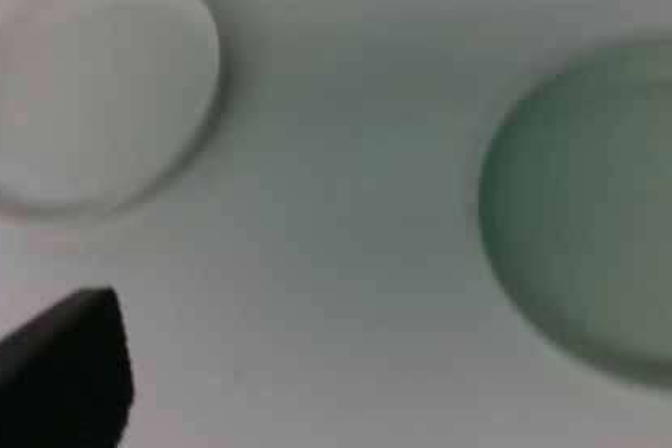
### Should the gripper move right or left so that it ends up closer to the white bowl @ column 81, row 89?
Left

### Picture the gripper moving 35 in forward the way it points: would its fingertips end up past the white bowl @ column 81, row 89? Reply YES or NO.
YES

